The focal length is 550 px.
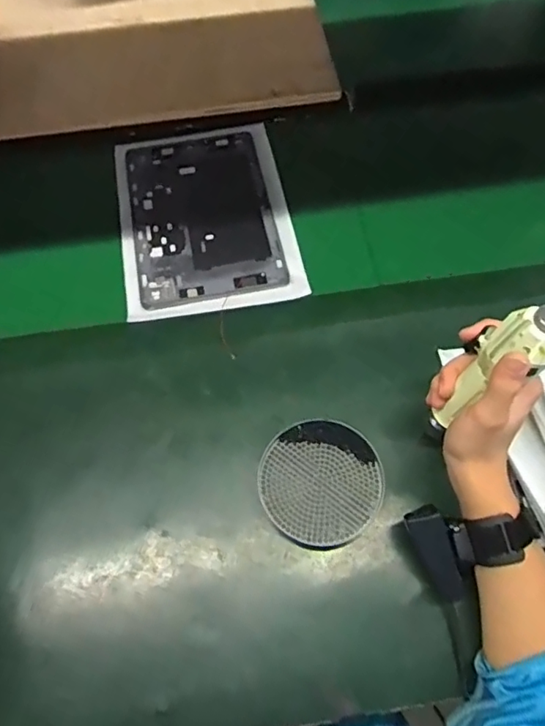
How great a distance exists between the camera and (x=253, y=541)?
48.8 cm

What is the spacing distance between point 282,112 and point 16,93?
363 millimetres

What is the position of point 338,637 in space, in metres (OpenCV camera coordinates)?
(0.056, 0.231, 0.461)

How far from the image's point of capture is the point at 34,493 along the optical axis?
0.523 m

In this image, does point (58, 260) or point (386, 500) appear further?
point (58, 260)

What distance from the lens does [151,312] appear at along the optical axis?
0.595 meters

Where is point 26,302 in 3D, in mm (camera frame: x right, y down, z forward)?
(-270, -66, 600)

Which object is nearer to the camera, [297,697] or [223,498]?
[297,697]

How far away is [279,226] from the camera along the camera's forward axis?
0.650 metres

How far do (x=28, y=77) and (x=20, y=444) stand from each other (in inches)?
20.65

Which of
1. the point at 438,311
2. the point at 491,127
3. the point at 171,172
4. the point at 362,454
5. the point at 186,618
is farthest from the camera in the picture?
the point at 491,127

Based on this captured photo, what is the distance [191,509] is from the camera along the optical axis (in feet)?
1.653

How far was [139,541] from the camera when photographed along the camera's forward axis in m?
0.493

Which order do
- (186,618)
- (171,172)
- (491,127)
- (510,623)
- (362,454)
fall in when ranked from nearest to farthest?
(510,623), (186,618), (362,454), (171,172), (491,127)

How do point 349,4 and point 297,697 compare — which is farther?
point 349,4

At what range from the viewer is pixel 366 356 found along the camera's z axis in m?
0.539

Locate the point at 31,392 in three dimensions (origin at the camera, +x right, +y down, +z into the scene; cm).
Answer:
(-24.9, 3.1, 56.5)

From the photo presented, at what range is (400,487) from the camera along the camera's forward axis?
516 mm

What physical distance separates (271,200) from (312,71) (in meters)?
0.224

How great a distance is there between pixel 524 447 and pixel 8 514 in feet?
1.567

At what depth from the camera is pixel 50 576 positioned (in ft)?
1.591

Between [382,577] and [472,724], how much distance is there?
0.398 feet

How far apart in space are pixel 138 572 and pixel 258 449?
5.94 inches
